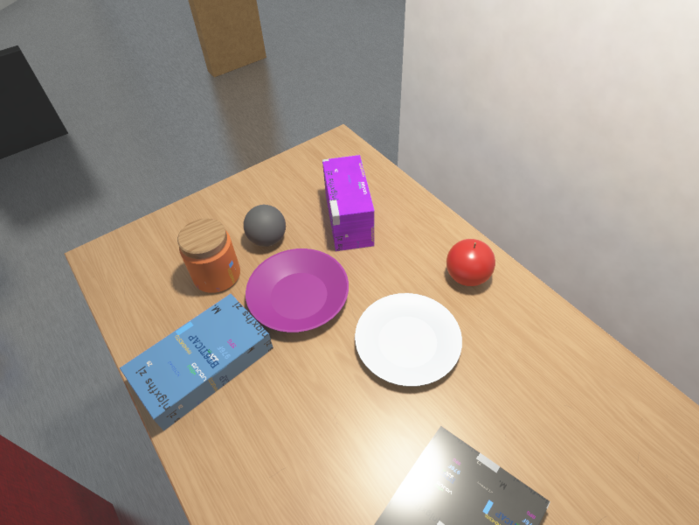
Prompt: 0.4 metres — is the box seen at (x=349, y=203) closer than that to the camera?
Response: No.

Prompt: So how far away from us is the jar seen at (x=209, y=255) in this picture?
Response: Depth: 0.673 metres.

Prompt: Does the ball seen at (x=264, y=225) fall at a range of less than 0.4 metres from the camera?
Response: No.

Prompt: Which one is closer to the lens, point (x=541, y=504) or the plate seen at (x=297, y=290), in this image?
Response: Point (x=541, y=504), by the look of it.

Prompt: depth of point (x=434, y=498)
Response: 0.525 metres from the camera.

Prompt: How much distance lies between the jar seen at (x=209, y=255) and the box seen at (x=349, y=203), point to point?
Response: 0.216 metres

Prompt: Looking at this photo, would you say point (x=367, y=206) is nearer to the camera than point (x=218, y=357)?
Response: No.

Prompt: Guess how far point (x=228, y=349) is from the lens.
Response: Estimated at 0.630 metres.

